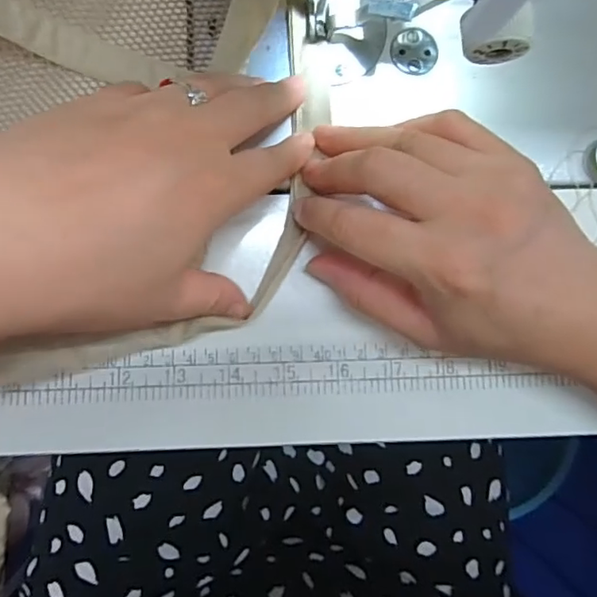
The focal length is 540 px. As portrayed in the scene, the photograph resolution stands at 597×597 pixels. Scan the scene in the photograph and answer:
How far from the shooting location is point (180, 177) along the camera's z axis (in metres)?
0.180

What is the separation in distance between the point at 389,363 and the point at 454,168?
101mm

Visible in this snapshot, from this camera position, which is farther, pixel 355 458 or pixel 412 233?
pixel 355 458

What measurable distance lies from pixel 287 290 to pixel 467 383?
9.8 cm

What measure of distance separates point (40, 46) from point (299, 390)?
20.7 cm

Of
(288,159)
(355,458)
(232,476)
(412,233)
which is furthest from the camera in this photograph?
(355,458)

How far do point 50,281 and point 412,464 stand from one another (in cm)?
33.4

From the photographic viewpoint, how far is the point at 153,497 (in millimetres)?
362

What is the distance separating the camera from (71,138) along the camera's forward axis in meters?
0.162

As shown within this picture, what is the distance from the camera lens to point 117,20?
254 mm

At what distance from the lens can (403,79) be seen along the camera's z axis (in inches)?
10.71

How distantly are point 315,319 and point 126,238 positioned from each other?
11.8cm

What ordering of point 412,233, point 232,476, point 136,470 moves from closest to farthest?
point 412,233, point 136,470, point 232,476

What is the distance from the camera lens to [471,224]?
0.202 m

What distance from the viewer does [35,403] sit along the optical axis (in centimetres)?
25.5

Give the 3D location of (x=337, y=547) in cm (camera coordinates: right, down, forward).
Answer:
(2.5, 17.3, 41.8)

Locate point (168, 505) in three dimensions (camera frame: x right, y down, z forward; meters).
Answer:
(-0.085, 0.128, 0.365)

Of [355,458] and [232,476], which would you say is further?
[355,458]

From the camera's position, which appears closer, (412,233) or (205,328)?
(412,233)

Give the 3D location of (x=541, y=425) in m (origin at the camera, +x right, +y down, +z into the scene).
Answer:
(0.116, 0.058, 0.279)

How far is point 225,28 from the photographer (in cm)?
25.7

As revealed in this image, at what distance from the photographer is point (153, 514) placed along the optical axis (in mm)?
364

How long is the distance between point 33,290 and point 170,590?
0.289 m
